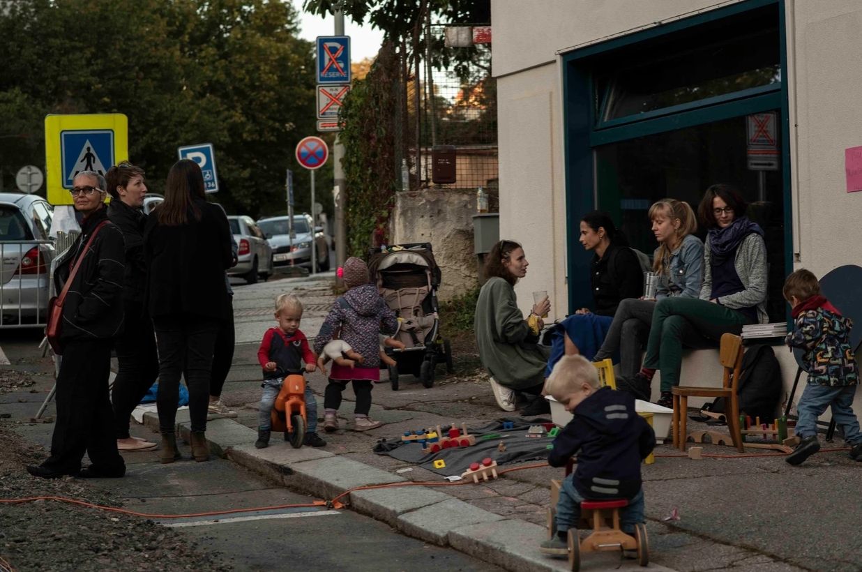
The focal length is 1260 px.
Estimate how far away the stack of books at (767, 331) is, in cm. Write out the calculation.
Opposite edges: (741, 333), (787, 330)
Real size ≈ 33.0 cm
Apparent size = sqrt((787 - 741)^2 + (333 - 330)^2) = 46 px
Depth = focal length * real size / apparent size = 1260 * 33.0 / 46 = 903.9 cm
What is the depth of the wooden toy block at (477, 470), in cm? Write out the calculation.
Opposite edges: (461, 476), (497, 466)
Real size ≈ 21.6 cm
Apparent size = sqrt((497 - 461)^2 + (476 - 466)^2) = 37 px
Depth = focal length * real size / apparent size = 1260 * 21.6 / 37 = 735.6 cm
